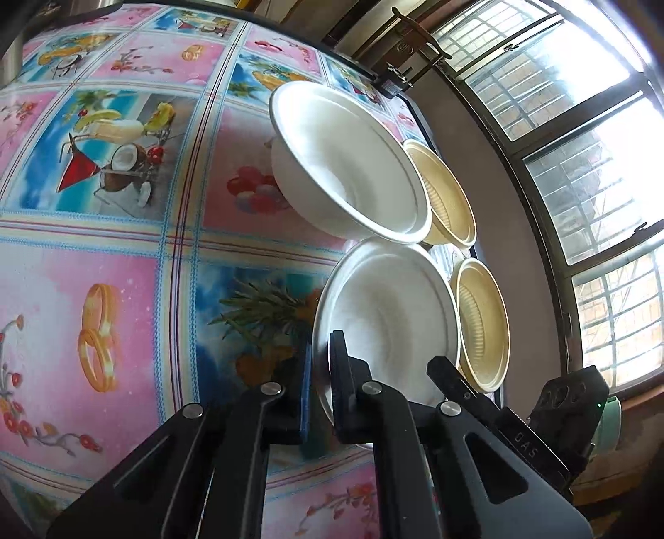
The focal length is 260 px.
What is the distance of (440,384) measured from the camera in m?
0.15

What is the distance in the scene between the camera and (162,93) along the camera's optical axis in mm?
146

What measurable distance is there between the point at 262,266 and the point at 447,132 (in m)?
1.39

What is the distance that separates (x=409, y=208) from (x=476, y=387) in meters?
0.17

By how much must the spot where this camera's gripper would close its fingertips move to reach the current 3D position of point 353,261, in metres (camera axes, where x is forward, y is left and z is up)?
(0.009, -0.019, 0.040)

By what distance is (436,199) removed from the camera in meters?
0.32

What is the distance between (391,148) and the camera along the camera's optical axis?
0.21 metres

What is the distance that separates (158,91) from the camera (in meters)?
0.14

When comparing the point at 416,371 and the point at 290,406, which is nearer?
the point at 290,406

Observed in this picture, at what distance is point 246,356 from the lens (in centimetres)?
13.1

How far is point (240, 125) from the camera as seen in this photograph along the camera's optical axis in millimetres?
181

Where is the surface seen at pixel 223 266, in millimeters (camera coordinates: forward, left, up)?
(140, 55, 3)

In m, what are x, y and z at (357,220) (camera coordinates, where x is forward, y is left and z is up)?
(0.135, -0.021, 0.027)

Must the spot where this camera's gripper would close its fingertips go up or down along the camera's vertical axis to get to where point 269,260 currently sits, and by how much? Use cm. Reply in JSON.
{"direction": "up", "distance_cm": 4.2}

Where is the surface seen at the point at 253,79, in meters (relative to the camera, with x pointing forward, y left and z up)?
(0.213, 0.071, 0.209)

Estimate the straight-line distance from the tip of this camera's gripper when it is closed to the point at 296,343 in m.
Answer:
0.03

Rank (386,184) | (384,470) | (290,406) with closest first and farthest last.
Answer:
(384,470)
(290,406)
(386,184)

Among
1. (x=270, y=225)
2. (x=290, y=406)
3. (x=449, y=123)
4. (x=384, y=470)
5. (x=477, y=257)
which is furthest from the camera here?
(x=449, y=123)

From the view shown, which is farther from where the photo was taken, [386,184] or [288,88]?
[386,184]

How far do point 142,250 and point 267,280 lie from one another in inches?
3.05

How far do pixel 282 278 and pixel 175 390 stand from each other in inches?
3.67

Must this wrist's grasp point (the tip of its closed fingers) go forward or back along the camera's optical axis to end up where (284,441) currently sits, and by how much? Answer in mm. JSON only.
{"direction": "back", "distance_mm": 65}

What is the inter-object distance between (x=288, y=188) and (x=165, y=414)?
5.66 inches

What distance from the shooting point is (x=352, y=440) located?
2.67 inches

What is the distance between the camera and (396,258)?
165 millimetres

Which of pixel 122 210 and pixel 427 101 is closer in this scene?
pixel 122 210

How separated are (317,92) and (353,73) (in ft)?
1.11
